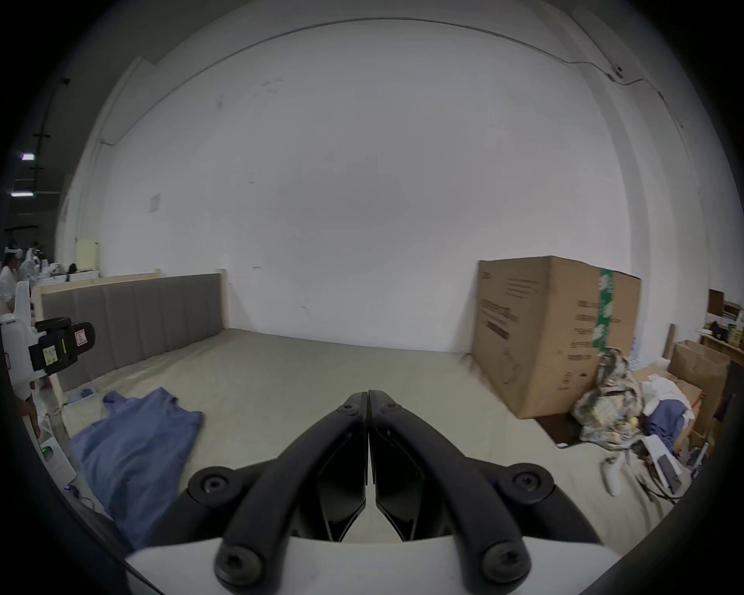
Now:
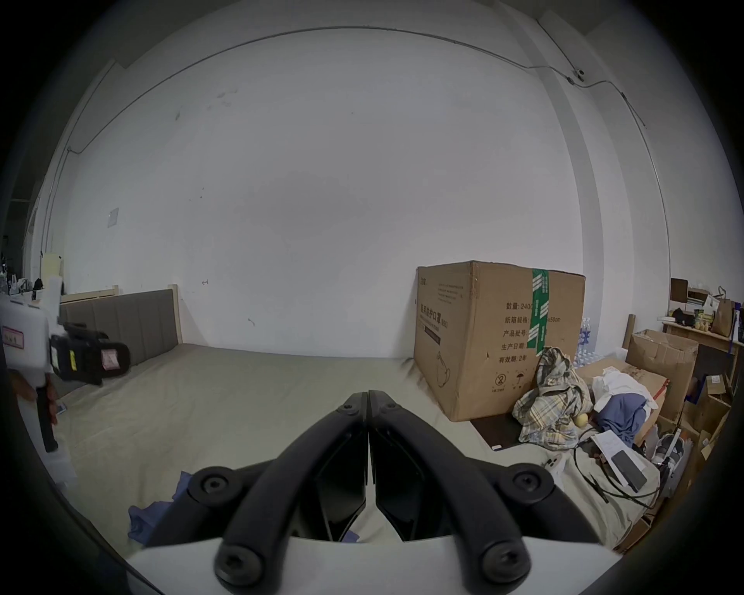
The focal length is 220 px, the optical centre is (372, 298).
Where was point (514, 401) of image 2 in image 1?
[574, 401]
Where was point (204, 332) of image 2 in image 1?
[252, 317]
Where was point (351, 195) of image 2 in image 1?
[413, 183]
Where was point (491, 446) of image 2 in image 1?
[556, 444]
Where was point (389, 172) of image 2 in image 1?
[451, 163]
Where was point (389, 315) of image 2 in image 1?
[449, 308]
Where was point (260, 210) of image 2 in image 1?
[318, 196]
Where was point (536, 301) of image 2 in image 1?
[603, 301]
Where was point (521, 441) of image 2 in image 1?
[582, 439]
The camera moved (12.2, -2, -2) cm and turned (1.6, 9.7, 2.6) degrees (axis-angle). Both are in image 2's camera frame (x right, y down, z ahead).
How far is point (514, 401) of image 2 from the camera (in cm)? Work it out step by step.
Match in image 1: (574, 401)
Lens distortion: too large to triangulate
Depth by eye ≈ 60.1 cm
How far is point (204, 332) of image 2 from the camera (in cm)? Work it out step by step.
Match in image 1: (252, 317)
Lens distortion: too large to triangulate
Depth by eye ≈ 112.7 cm
